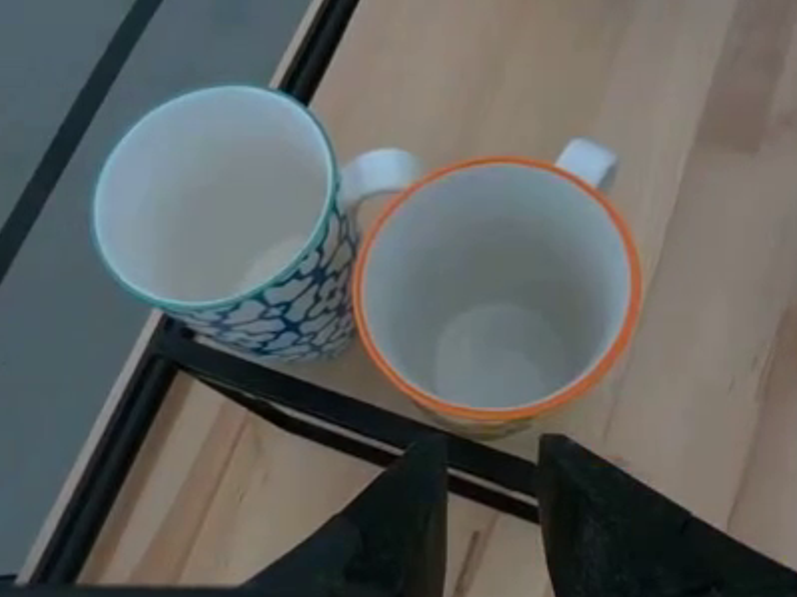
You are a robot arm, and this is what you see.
Which piece, right or left, would the blue-patterned mug located at (228, 200) land in if the picture were sliced top to bottom at a point between the handle located at (588, 158) and the blue-patterned mug located at (228, 200)?
left
Is the blue-patterned mug located at (228, 200)'s pixel column index in the image higher than the handle located at (588, 158)'s?
no
